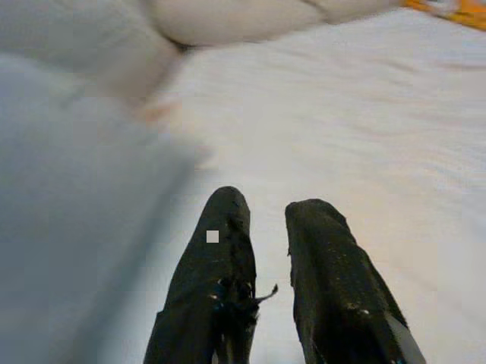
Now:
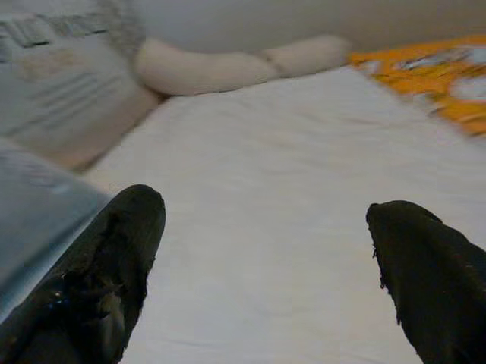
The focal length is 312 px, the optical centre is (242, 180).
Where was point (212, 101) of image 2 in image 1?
[250, 52]
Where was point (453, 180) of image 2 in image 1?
out of view
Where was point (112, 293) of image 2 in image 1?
on the gripper
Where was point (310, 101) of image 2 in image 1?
[381, 48]
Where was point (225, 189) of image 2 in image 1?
[345, 154]
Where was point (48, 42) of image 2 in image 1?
out of view
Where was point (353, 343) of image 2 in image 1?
out of view
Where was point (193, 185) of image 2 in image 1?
[294, 150]
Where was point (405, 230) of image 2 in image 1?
on the gripper
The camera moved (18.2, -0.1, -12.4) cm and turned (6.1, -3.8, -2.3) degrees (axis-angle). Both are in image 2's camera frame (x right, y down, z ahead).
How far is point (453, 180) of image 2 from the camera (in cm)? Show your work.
Match in image 1: out of view, so can't triangulate
Depth by eye: about 41.2 cm
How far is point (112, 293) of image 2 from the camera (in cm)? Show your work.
Match in image 1: it moves with the camera, so can't triangulate
Depth by eye: about 6.5 cm
